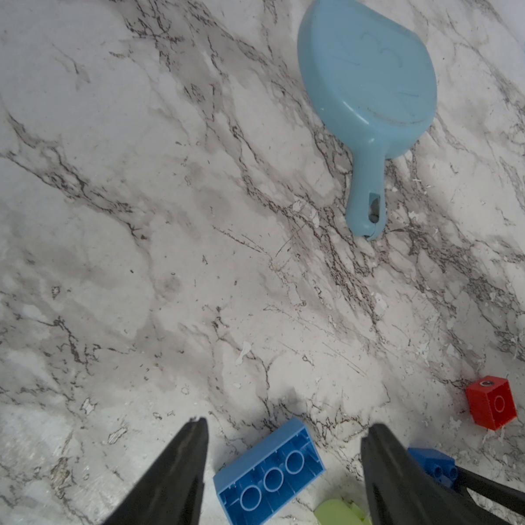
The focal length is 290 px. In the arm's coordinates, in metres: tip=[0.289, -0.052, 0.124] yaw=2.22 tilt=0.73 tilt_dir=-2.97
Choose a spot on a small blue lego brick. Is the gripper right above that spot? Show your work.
Small blue lego brick: at (256, 485)
Spot straight below the gripper: (218, 375)
Error right in the picture ≈ 0.023 m
Error up in the picture ≈ -0.061 m
Picture right, in the arm's axes = (cos(yaw), sin(yaw)) = (cos(2.22), sin(2.22)) = (-0.605, 0.797)
Picture up, in the arm's axes = (-sin(yaw), cos(yaw)) = (-0.797, -0.605)
Move = error right * picture right + error up * picture up = 0.023 * (-0.605, 0.797) + (-0.061) * (-0.797, -0.605) = (0.035, 0.055) m
New position = tip + move = (0.289, -0.052) + (0.035, 0.055) = (0.324, 0.003) m
Length of the move = sqrt(0.035^2 + 0.055^2) = 0.065 m
Lined up (within 0.02 m)? 0.065 >= 0.02, so no
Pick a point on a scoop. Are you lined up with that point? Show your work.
Scoop: at (364, 61)
Spot straight below the gripper: (218, 375)
Error right in the picture ≈ 0.109 m
Error up in the picture ≈ 0.235 m
Picture right, in the arm's axes = (cos(yaw), sin(yaw)) = (cos(2.22), sin(2.22)) = (-0.605, 0.797)
Picture up, in the arm's axes = (-sin(yaw), cos(yaw)) = (-0.797, -0.605)
Move = error right * picture right + error up * picture up = 0.109 * (-0.605, 0.797) + 0.235 * (-0.797, -0.605) = (-0.253, -0.055) m
New position = tip + move = (0.289, -0.052) + (-0.253, -0.055) = (0.036, -0.107) m
Length of the move = sqrt((-0.253)^2 + (-0.055)^2) = 0.259 m
Lined up (within 0.02 m)? 0.259 >= 0.02, so no
